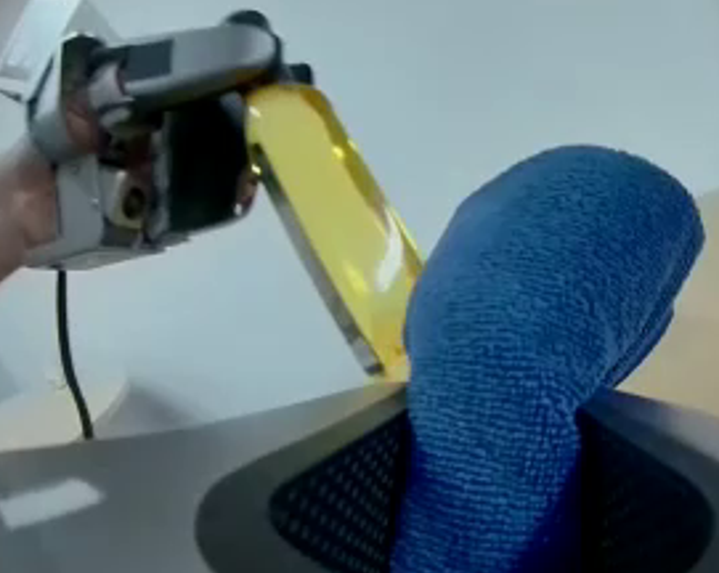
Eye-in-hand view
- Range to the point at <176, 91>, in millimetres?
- Looks like 177 mm.
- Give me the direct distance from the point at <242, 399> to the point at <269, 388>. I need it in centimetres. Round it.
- I'd say 11 cm.
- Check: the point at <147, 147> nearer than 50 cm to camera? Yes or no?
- yes
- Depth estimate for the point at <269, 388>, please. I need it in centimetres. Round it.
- It's about 128 cm away.
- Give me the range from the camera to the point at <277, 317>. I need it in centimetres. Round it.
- 118 cm, roughly.
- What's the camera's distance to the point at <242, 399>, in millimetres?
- 1323 mm.
